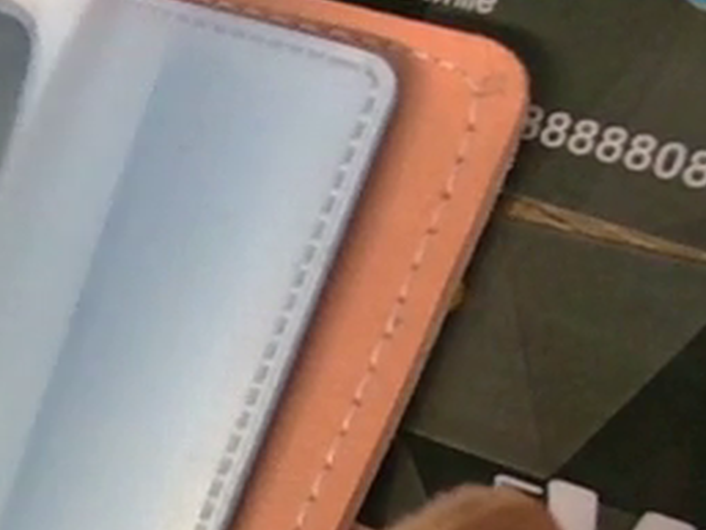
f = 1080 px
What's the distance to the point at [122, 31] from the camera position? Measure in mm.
91 millimeters
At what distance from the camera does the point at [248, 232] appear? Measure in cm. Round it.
9 centimeters
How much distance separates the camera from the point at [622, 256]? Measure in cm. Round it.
9 centimeters
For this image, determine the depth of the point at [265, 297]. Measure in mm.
87 millimeters
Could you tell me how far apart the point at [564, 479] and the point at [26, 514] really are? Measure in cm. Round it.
5 centimeters
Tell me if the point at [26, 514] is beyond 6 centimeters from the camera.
yes
